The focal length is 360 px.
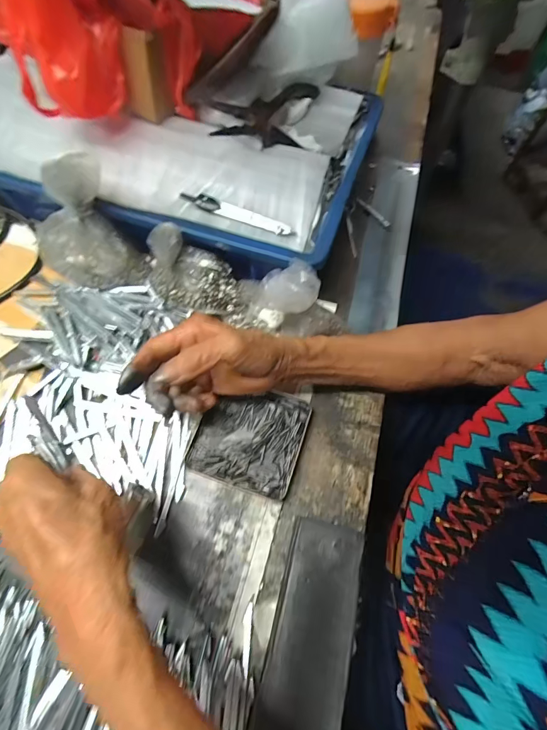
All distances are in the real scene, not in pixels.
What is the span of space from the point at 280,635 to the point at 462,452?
204 mm

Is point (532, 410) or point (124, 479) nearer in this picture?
point (532, 410)

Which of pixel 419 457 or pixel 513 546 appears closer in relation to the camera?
pixel 513 546

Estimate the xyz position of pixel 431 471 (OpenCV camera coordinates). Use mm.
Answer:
(146, 99, 333)

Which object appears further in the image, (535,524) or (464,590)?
(464,590)

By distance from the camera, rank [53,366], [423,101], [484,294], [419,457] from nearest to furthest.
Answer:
1. [53,366]
2. [419,457]
3. [423,101]
4. [484,294]

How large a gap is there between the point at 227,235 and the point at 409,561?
341 millimetres

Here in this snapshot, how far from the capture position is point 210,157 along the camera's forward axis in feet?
1.17

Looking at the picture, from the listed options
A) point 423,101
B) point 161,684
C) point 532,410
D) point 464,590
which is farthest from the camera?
point 423,101

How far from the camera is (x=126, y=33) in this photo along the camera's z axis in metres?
0.32

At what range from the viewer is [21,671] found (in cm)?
24.2

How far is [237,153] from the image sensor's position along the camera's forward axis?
13.90 inches

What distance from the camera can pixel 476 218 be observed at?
1.28 metres

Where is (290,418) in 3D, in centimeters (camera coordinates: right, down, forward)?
(1.6, 5.1, 34.0)

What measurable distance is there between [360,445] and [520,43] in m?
2.13

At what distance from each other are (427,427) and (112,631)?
1.218 feet

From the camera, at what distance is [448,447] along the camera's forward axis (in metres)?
0.33

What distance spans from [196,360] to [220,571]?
0.18 meters

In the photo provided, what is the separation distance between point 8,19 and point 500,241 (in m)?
1.43

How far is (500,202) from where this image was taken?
1.31 meters

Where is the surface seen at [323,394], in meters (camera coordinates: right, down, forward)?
(0.050, 0.030, 0.359)

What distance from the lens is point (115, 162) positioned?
0.36 m

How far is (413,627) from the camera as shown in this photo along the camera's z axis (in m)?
0.31
